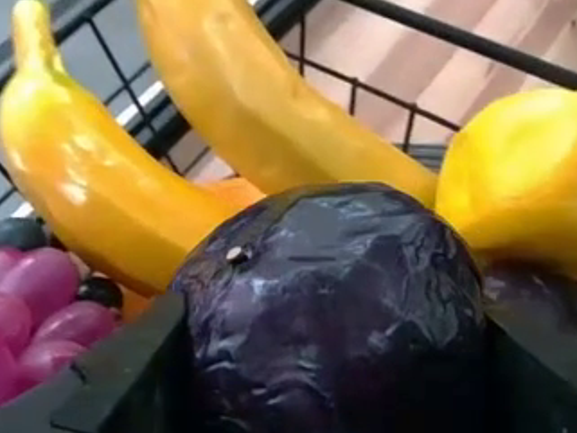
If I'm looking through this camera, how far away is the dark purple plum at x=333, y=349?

8.1 centimetres

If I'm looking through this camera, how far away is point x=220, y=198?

16.5 centimetres

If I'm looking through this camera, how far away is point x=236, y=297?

8.7 centimetres

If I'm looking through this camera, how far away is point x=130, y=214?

15.0 centimetres

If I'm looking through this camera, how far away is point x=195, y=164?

31.6 centimetres

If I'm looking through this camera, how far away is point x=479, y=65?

33.4 centimetres

